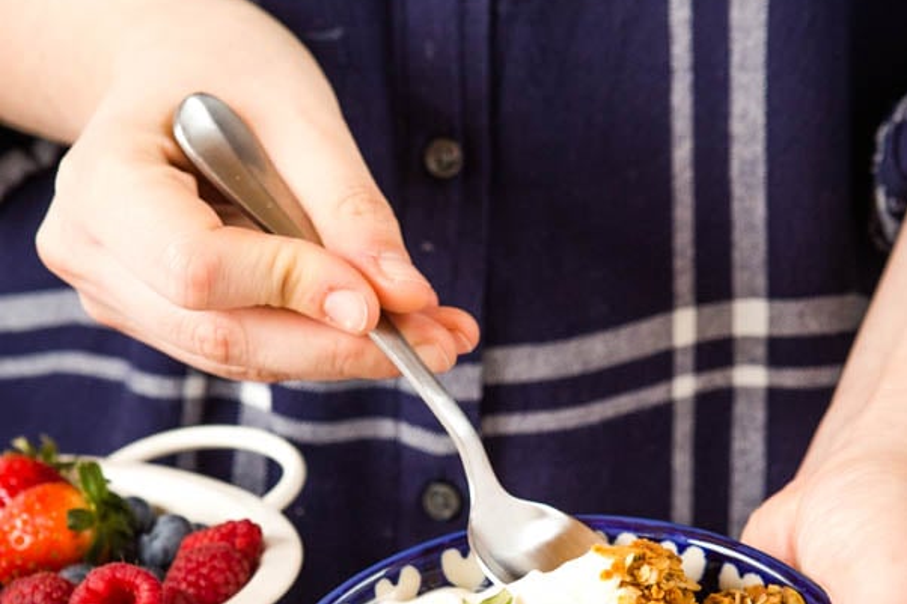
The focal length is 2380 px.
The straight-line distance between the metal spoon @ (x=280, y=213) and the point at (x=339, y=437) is 16.7 centimetres.
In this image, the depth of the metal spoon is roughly 65.4 centimetres.
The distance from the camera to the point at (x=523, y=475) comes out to 81.0 centimetres.
